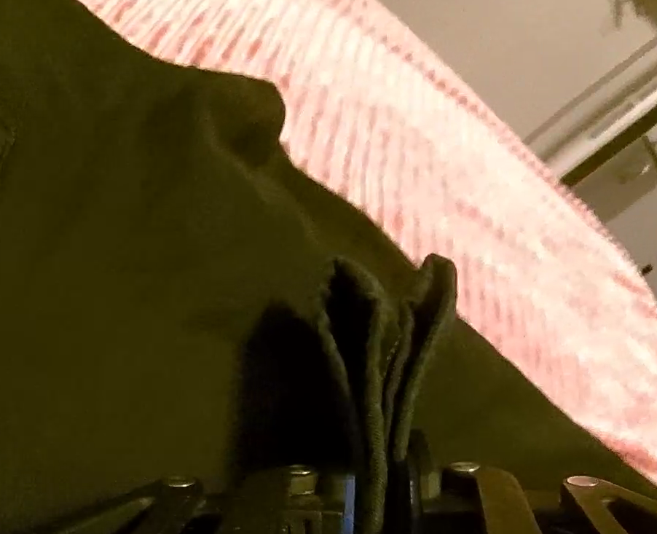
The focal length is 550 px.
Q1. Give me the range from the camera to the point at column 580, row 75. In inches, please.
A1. Roughly 63.3 in from the viewpoint.

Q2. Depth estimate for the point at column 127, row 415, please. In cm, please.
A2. Approximately 14.2 cm.

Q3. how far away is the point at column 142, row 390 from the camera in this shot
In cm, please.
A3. 14.8 cm from the camera.

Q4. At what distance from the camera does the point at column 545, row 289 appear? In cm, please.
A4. Roughly 36.8 cm from the viewpoint.

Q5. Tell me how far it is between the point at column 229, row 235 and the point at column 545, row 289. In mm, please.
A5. Looks like 260 mm.

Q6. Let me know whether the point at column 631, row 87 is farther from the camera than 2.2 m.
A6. no

